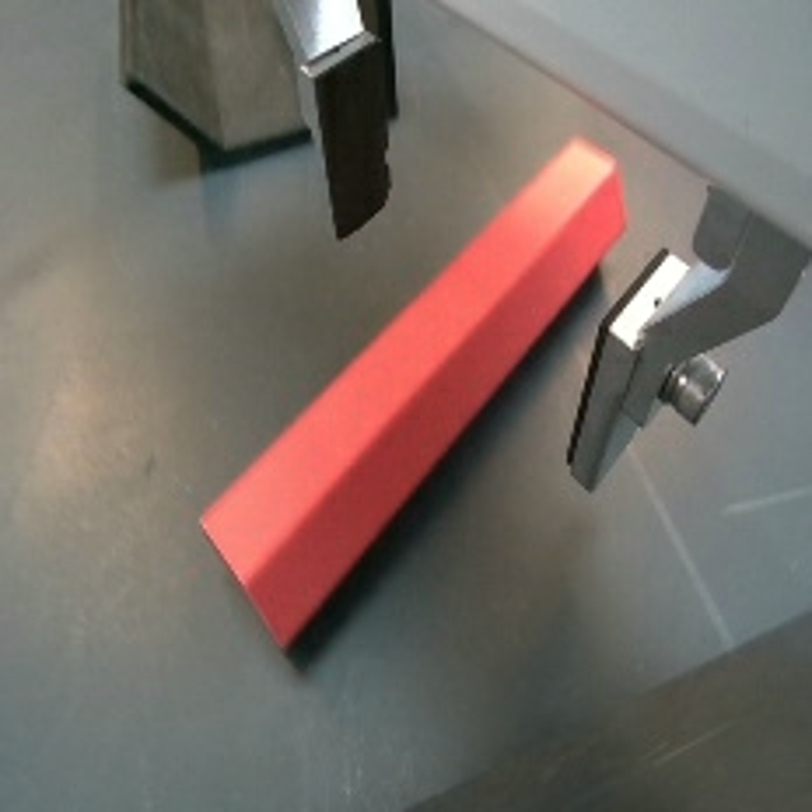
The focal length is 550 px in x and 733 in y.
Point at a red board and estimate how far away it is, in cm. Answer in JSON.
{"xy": [302, 516], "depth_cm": 12.4}
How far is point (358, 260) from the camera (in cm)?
20.5
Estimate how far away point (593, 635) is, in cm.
13.9
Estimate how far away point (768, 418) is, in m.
0.168
